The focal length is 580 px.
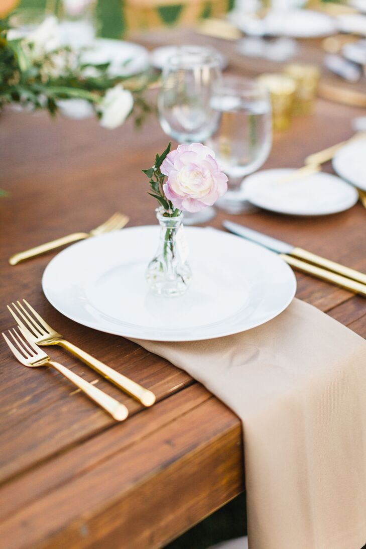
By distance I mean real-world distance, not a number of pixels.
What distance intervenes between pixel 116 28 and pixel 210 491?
5465 millimetres

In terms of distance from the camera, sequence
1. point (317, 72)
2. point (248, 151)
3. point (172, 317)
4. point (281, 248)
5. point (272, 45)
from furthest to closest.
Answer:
point (272, 45), point (317, 72), point (248, 151), point (281, 248), point (172, 317)

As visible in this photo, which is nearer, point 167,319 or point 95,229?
point 167,319

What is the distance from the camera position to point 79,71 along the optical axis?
3.57ft

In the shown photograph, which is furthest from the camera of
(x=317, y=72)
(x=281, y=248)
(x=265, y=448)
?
(x=317, y=72)

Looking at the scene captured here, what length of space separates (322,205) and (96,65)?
488mm

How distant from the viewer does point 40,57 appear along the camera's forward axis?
1.03 m

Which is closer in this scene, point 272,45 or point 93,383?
point 93,383

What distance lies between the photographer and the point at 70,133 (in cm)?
128

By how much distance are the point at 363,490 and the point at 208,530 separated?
0.67 m

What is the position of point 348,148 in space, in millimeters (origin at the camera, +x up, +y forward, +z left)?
(245, 1135, -322)

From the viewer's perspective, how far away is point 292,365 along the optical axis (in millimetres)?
568

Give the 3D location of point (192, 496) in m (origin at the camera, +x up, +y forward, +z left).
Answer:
(-0.19, 0.51, -0.01)

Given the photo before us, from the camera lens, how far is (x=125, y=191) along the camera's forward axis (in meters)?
1.01

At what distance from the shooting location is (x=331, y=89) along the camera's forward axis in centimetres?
152

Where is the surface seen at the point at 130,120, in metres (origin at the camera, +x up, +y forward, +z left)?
(0.36, 1.37, 0.12)

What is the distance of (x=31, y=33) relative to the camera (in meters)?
1.04

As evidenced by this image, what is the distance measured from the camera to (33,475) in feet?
1.48

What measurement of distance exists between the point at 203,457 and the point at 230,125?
1.98 feet

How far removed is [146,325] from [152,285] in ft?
0.27

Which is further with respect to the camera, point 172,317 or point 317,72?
point 317,72

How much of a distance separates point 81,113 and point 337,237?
2.75 ft

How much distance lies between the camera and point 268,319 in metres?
0.59
